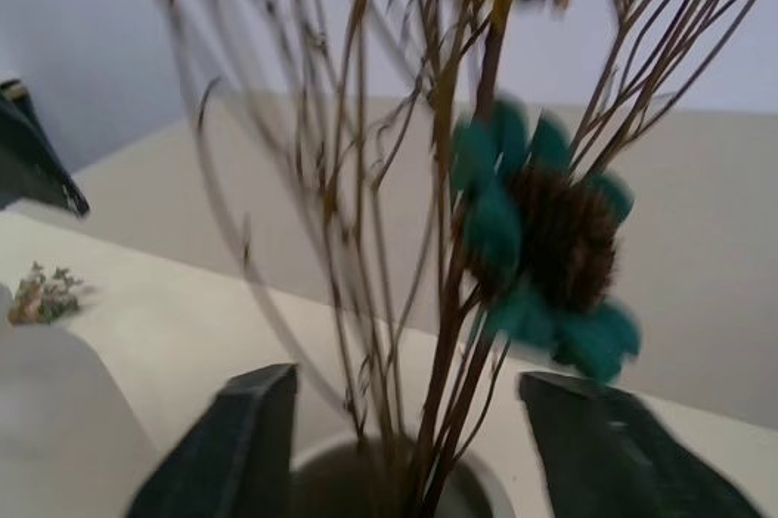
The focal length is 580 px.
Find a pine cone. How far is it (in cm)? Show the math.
Location: (570, 226)
Opposite edges: (558, 174), (575, 310)
Size in pixels = √((575 - 558)² + (310 - 174)²) = 137 px
Physical size ≈ 2.3 cm
Distance from the camera = focal length × physical size / size in pixels = 580 × 2.3 / 137 = 9.7 cm
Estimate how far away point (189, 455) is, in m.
0.068
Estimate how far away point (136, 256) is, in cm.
56.9
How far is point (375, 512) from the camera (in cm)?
15.1
